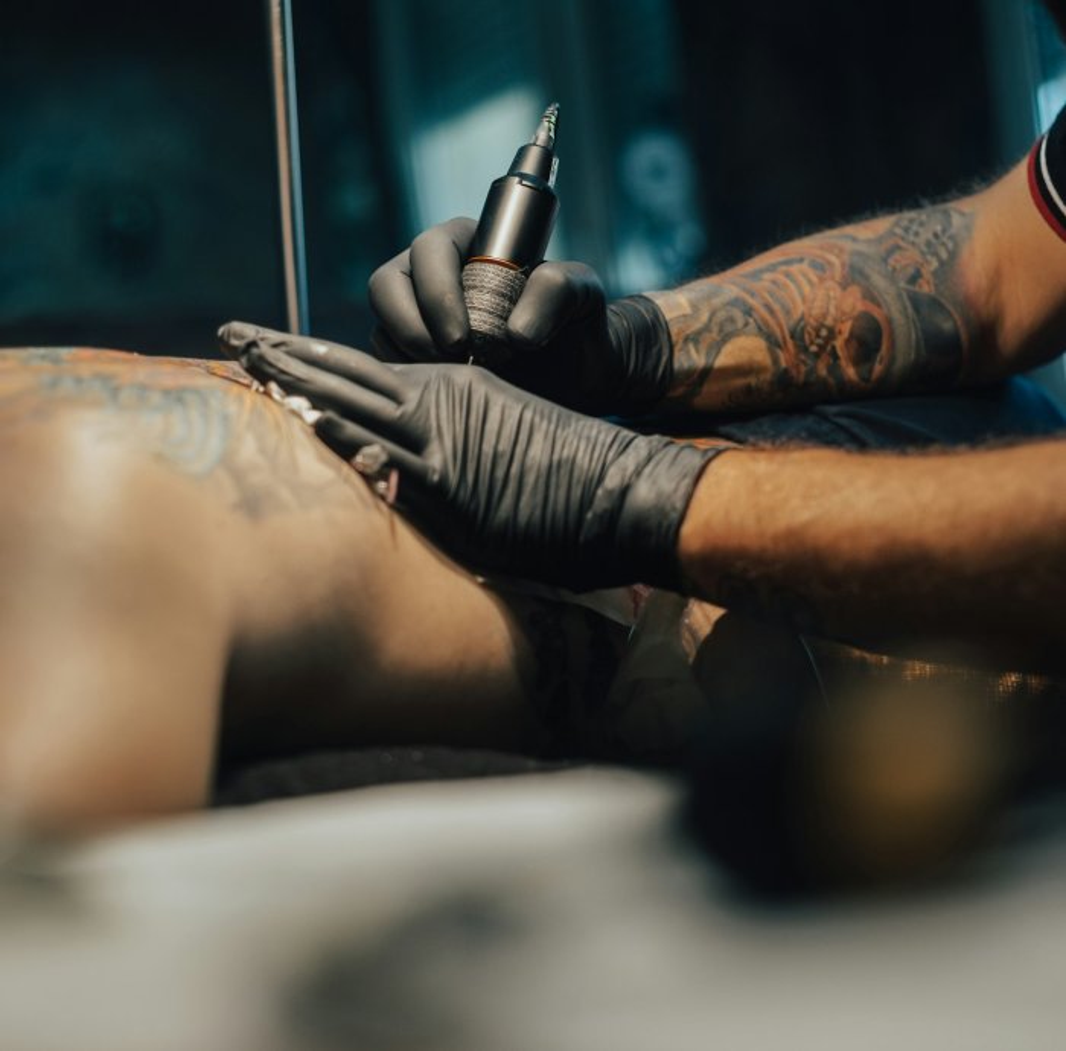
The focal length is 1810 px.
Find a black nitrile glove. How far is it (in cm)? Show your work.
Position in the image: (494, 465)
Edges: (220, 332), (676, 538)
Size in pixels = √((676 - 220)² + (538 - 332)²) = 500 px
True size ≈ 21.3 cm
Depth = focal length × true size / size in pixels = 1810 × 21.3 / 500 = 77.1 cm
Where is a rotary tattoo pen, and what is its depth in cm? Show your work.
Position in the image: (512, 236)
Edges: (472, 358), (555, 102)
Size in pixels = √((555 - 472)² + (358 - 102)²) = 269 px
True size ≈ 13.4 cm
Depth = focal length × true size / size in pixels = 1810 × 13.4 / 269 = 90.2 cm
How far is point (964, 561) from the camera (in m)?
0.727
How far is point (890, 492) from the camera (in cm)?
74.3
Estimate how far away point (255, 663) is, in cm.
71.9
